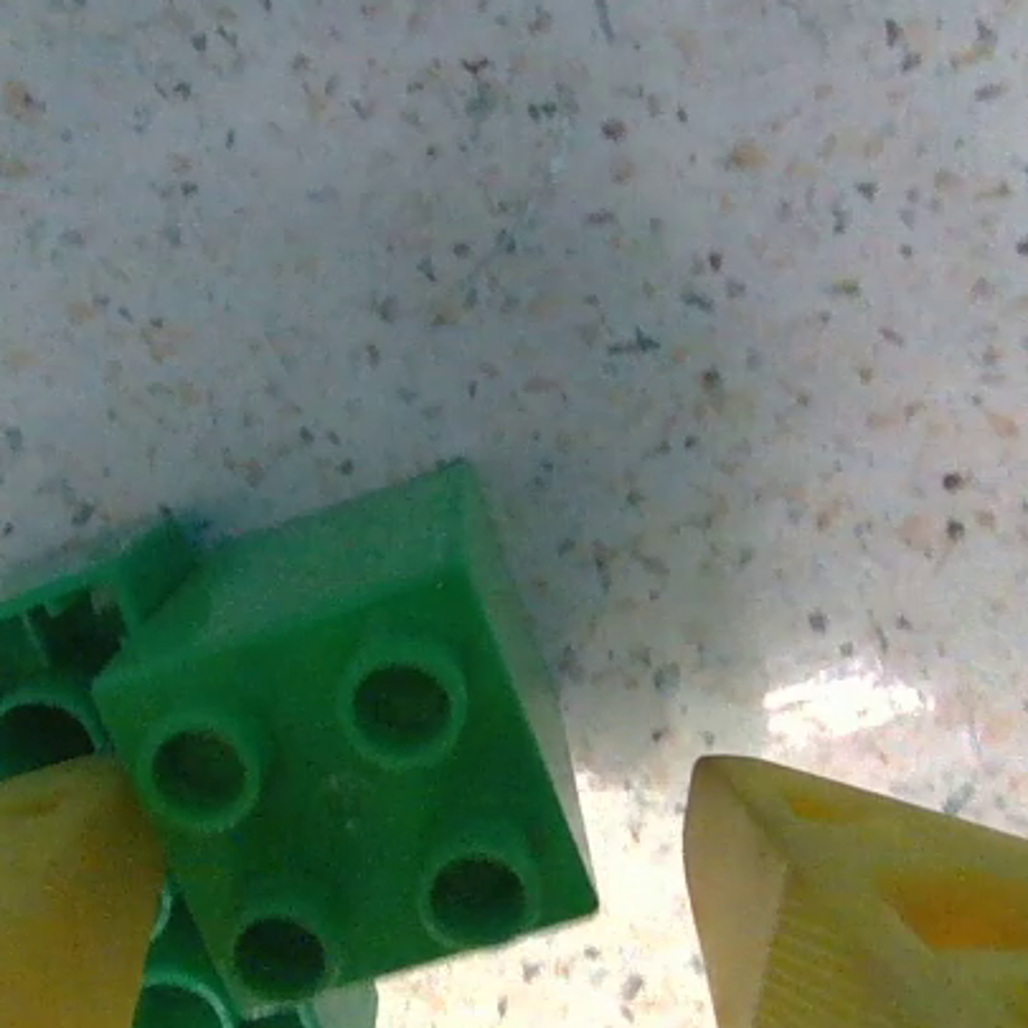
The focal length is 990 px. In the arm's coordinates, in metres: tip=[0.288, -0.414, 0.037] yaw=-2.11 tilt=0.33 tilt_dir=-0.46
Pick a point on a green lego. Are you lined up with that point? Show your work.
Green lego: pixel (356, 752)
Spot straight below the gripper: (419, 807)
Error right in the image ≈ -0.005 m
Error up in the image ≈ 0.012 m
Image right, in the arm's axes = (cos(yaw), sin(yaw)) = (cos(-2.11), sin(-2.11)) = (-0.513, -0.858)
Image up, in the arm's axes = (-sin(yaw), cos(yaw)) = (0.858, -0.513)
Move = error right × image right + error up × image up = -0.005 × (-0.513, -0.858) + 0.012 × (0.858, -0.513) = (0.013, -0.002) m
New position = tip + move = (0.288, -0.414) + (0.013, -0.002) = (0.301, -0.416) m
Length of the move = √(0.013² + (-0.002)²) = 0.013 m
Lined up (within 0.02 m)? 0.013 < 0.02, so yes
